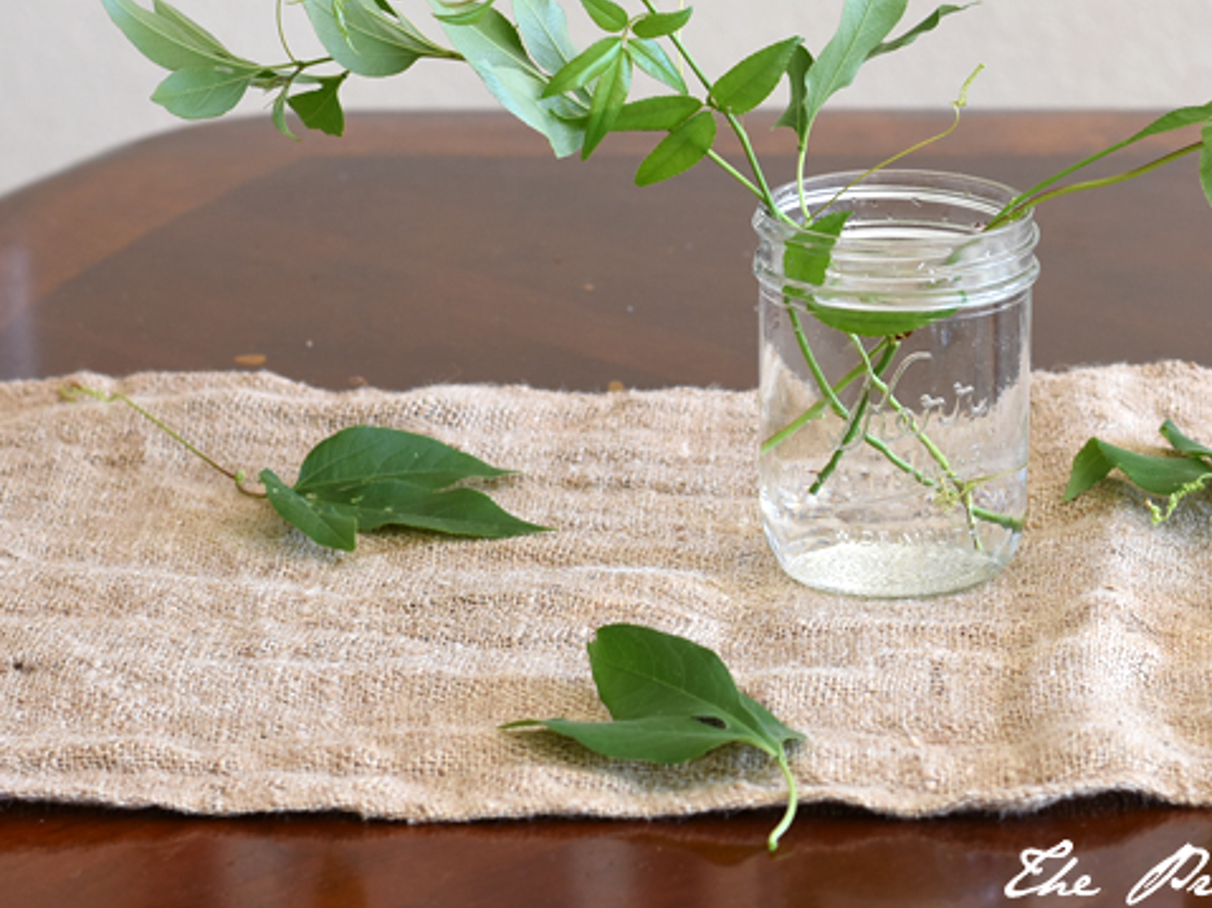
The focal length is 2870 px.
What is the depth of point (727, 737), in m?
0.62
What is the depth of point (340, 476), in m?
0.75
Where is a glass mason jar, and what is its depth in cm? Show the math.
Position in the image: (894, 383)
Opposite edges: (894, 170), (894, 595)
Size in pixels = 595 - 170 = 425 px
Physical size ≈ 10.6 cm
Depth = focal length * physical size / size in pixels = 2870 * 10.6 / 425 = 71.6 cm
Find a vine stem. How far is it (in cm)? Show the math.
Position in the image: (160, 426)
Opposite edges: (67, 383), (261, 491)
Size in pixels = sqrt((261 - 67)^2 + (491 - 383)^2) = 222 px
Physical size ≈ 6.5 cm
Depth = focal length * physical size / size in pixels = 2870 * 6.5 / 222 = 84.0 cm
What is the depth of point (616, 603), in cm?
70.7
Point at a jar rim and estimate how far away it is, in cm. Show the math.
Position in the image: (894, 188)
Opposite edges: (760, 206), (1033, 211)
Size in pixels = sqrt((1033 - 760)^2 + (211 - 206)^2) = 273 px
Physical size ≈ 7.1 cm
Depth = focal length * physical size / size in pixels = 2870 * 7.1 / 273 = 74.6 cm
